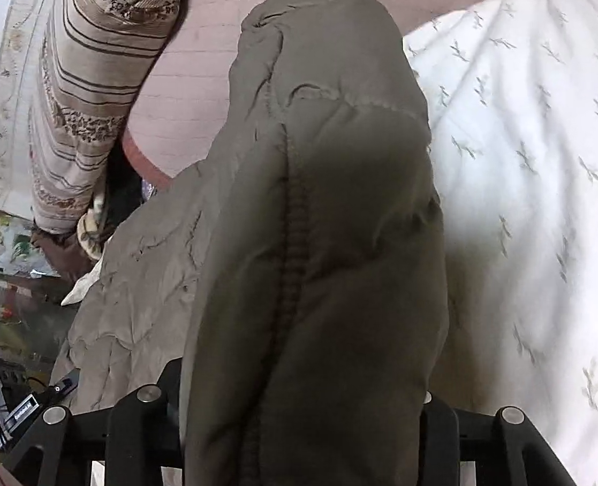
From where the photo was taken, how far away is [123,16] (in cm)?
30.6

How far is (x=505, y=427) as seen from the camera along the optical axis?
0.064m

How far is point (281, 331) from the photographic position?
68 mm

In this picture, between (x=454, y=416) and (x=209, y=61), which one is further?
(x=209, y=61)

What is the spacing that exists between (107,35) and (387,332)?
18.76 inches

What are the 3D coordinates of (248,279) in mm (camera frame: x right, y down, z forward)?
(-11, 8, 71)

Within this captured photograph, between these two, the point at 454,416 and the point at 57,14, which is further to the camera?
the point at 57,14

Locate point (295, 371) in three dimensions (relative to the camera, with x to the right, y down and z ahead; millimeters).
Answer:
(-1, 27, 65)

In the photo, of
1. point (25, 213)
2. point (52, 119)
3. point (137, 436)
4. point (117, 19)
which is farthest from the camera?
point (25, 213)

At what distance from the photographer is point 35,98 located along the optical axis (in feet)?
1.679

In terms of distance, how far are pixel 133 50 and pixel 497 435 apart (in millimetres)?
530

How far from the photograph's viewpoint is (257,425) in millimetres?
61

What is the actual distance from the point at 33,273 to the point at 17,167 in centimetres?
41.8

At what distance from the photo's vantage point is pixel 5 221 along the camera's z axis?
0.902 metres

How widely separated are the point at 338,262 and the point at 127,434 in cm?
6.4

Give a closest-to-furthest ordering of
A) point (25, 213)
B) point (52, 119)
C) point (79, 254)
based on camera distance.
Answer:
point (52, 119)
point (79, 254)
point (25, 213)

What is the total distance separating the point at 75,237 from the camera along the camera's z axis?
705 mm

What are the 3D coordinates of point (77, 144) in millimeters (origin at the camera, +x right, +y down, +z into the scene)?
(-404, -184, 484)

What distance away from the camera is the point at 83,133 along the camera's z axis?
461 millimetres

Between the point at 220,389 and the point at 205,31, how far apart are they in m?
0.423

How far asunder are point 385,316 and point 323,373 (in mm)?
20

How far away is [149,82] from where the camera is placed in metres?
0.421
